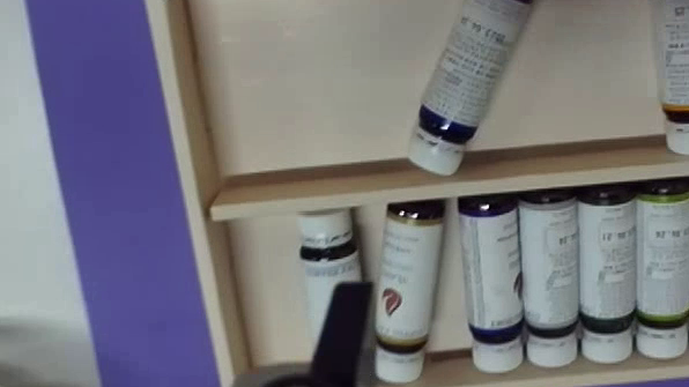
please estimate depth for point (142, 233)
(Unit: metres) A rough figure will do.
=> 0.37
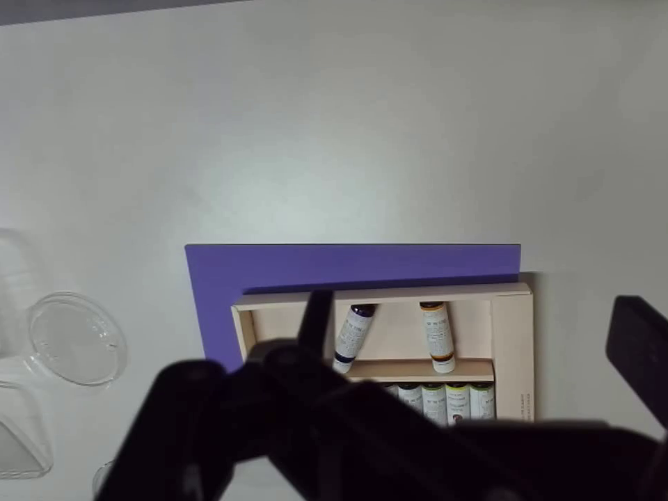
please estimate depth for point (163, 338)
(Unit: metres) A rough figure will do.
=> 0.58
